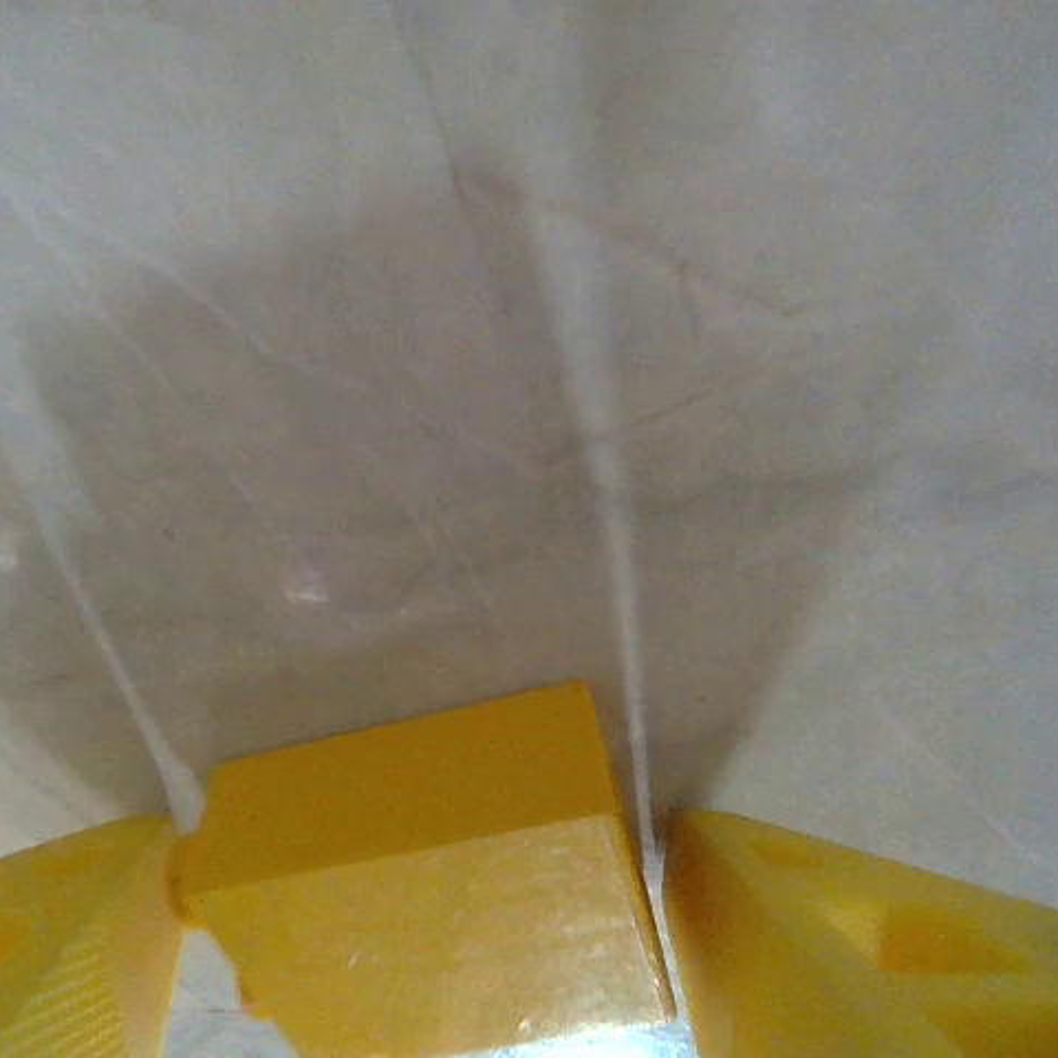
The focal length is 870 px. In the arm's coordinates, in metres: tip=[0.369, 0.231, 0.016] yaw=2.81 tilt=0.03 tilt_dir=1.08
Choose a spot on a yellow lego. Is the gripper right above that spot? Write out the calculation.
Yellow lego: pixel (415, 887)
Where the gripper would land: (422, 858)
Error right in the image ~ 0.000 m
Error up in the image ~ 0.013 m (as if seen from straight overhead; perspective puts the point's pixel below the landing spot)
Image right, in the arm's axes = (cos(yaw), sin(yaw)) = (cos(2.81), sin(2.81)) = (-0.946, 0.326)
Image up, in the arm's axes = (-sin(yaw), cos(yaw)) = (-0.326, -0.946)
Move = error right * image right + error up * image up = 0.000 * (-0.946, 0.326) + 0.013 * (-0.326, -0.946) = (-0.004, -0.012) m
Target = tip + move = (0.369, 0.231) + (-0.004, -0.012) = (0.365, 0.219) m
Distance to move = sqrt((-0.004)**2 + (-0.012)**2) = 0.013 m
Lined up (within 0.02 m)? 0.013 < 0.02, so yes
